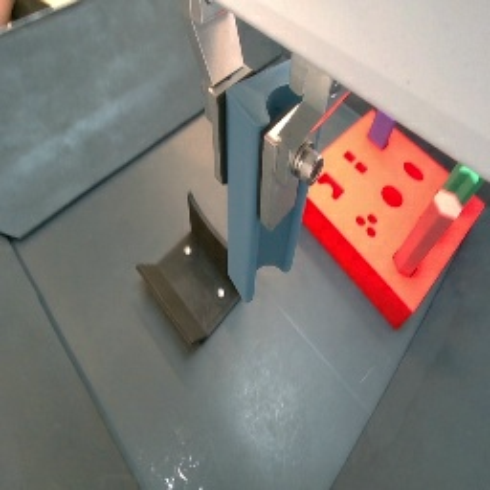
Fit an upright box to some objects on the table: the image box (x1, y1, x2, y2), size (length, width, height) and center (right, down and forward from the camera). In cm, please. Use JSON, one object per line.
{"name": "black plastic bracket", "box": [136, 193, 239, 345], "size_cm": [11.9, 10.7, 5.1], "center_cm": [-7.6, 3.6, 42.9]}

